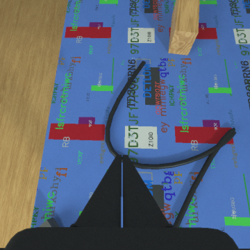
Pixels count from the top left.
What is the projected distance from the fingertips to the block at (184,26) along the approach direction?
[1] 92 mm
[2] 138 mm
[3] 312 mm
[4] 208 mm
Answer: 2
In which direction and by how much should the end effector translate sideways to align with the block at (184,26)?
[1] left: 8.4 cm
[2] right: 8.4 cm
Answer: 2
